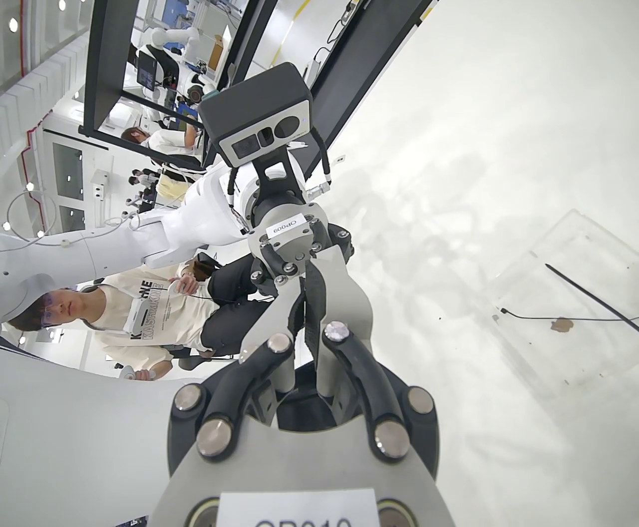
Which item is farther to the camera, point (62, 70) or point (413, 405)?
point (62, 70)

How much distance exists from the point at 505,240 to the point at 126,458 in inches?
20.61

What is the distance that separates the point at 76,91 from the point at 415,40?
5244 millimetres

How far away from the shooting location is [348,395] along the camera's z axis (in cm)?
7.2

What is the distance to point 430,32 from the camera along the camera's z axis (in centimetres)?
30.7

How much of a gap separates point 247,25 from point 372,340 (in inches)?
39.03

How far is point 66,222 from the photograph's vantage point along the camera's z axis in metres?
4.055

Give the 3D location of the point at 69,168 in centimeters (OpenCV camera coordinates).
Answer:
(-385.1, -144.5, 368.0)

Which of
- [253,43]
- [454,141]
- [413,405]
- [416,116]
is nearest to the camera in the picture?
[413,405]

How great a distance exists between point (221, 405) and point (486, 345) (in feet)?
0.780

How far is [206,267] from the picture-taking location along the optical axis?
1167 millimetres

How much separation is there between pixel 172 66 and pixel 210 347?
2063mm

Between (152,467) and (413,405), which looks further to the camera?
(152,467)

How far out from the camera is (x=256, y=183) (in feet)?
0.808

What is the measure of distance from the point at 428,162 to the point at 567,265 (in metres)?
0.176

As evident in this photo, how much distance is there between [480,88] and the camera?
243mm

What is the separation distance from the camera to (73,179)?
3782 mm

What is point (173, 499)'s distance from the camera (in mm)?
48

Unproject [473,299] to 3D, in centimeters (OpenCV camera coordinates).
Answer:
(15.8, 4.0, 22.3)

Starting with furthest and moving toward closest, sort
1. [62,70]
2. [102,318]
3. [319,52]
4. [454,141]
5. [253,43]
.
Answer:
1. [62,70]
2. [319,52]
3. [102,318]
4. [253,43]
5. [454,141]

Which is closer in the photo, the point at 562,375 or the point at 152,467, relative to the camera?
the point at 562,375

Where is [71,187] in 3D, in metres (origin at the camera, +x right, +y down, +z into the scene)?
(-3.939, -1.183, 3.831)

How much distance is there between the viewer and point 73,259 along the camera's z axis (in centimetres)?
35.5
